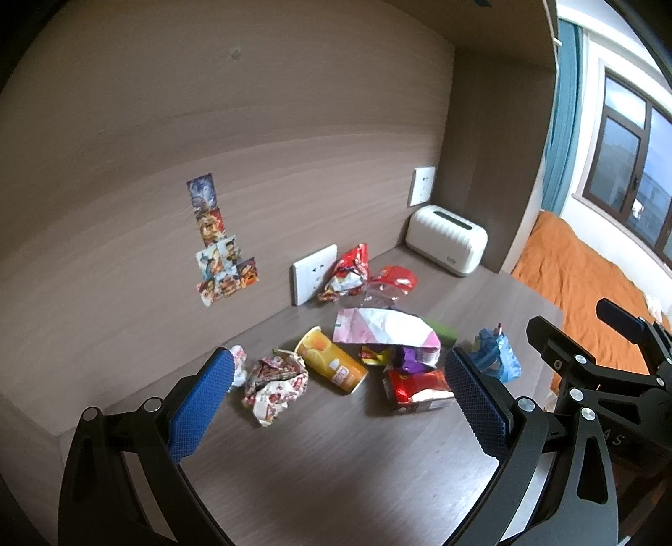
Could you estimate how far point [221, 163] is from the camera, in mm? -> 221
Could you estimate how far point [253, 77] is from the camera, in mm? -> 185
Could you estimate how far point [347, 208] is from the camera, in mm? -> 398
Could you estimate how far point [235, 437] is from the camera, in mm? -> 251
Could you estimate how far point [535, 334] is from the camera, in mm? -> 113
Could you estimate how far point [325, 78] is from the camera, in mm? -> 236
